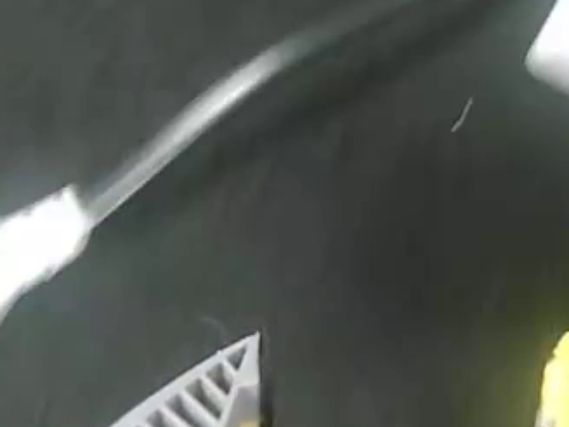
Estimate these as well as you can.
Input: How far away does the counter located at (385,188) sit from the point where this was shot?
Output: 16.7 cm
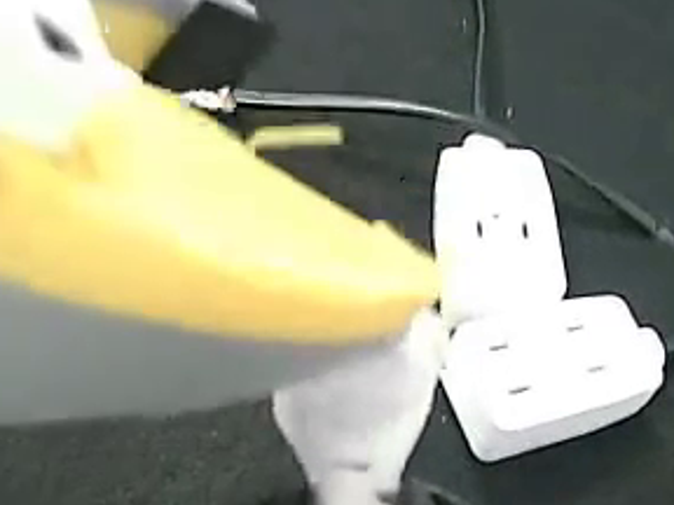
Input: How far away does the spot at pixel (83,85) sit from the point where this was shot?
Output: 7.8 cm
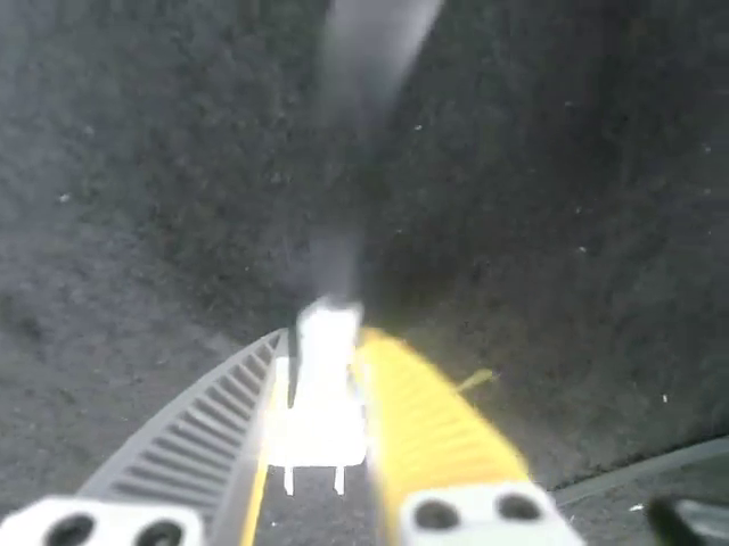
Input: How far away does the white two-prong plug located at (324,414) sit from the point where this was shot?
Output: 11.4 cm
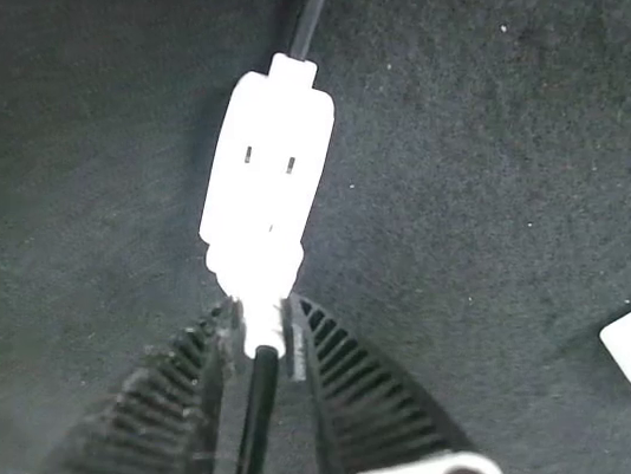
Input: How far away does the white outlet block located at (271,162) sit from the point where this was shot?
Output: 14.1 cm
